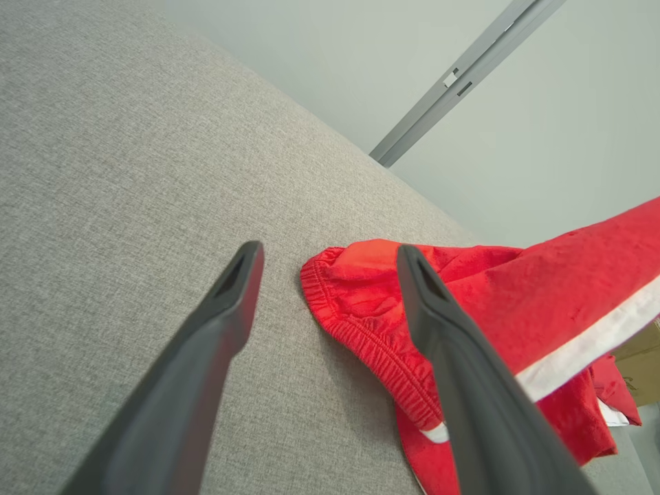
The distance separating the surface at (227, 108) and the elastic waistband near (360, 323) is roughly 21.7 centimetres.
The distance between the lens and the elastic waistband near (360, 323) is 20.9 centimetres.
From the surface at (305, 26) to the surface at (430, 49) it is 21.7 centimetres.
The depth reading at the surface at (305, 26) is 53.0 centimetres.
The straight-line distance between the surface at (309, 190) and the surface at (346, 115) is 42.0 centimetres.
